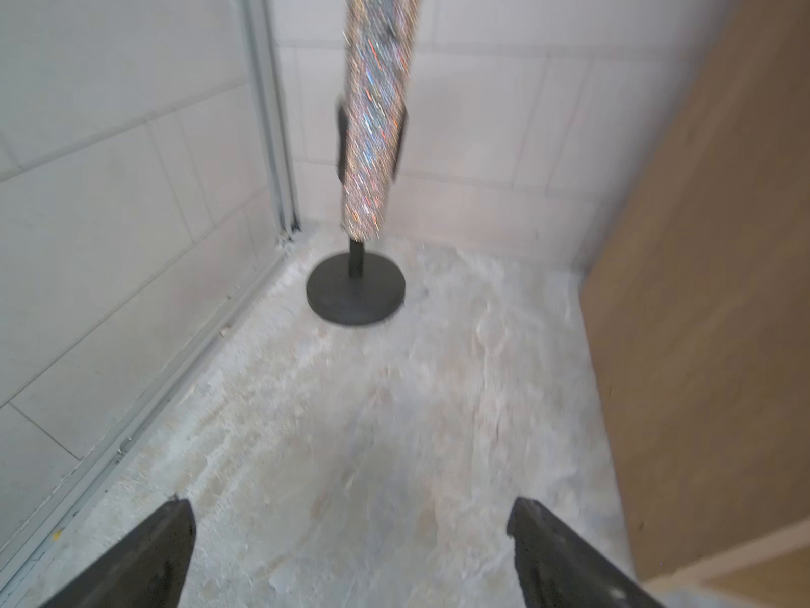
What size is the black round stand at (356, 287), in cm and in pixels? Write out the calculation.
Real size ≈ 10.4 cm
Opposite edges: (319, 315), (392, 261)
Size in the image = √((392 - 319)² + (315 - 261)²) = 91 px
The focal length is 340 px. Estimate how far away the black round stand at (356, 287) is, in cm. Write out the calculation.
Distance from the camera = focal length · real size / size in the image = 340 · 10.4 / 91 = 38.9 cm
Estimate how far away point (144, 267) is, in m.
0.32
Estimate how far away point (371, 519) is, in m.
0.22
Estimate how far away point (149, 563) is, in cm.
7.2
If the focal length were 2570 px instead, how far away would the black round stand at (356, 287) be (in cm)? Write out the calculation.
Distance from the camera = focal length · real size / size in the image = 2570 · 10.4 / 91 = 293.7 cm
